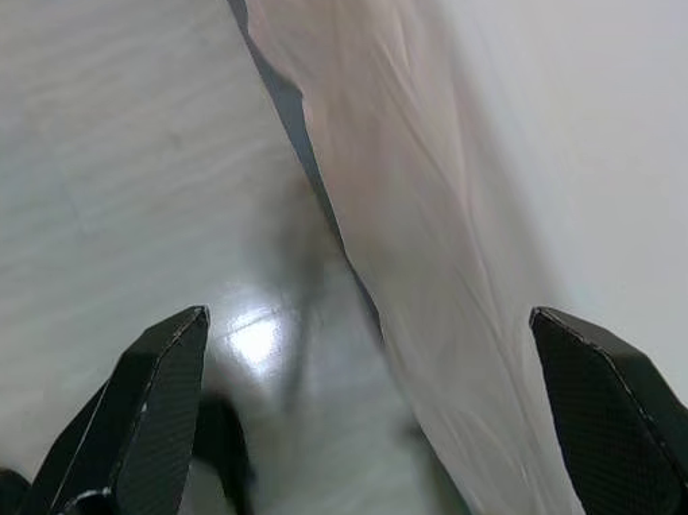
Distance of the point at x=490, y=170 from the lens? Round it. Tell me briefly.
Answer:
Roughly 0.27 m.
What distance separates the point at x=381, y=467 from the point at x=389, y=65? Round it. Tell me briefly.
Answer:
approx 0.49 m
Distance, the point at x=490, y=170 to the point at x=271, y=304? Round it. Tell me briefly.
Answer:
Close to 0.42 m.
How far away from the viewer does the point at x=381, y=467 sit? Round it. Tell me briefly.
Answer:
I'd say 0.64 m.
What's the depth of the point at x=271, y=304 in this frame? Round it. Tell me briefly.
Answer:
Somewhere near 0.65 m.
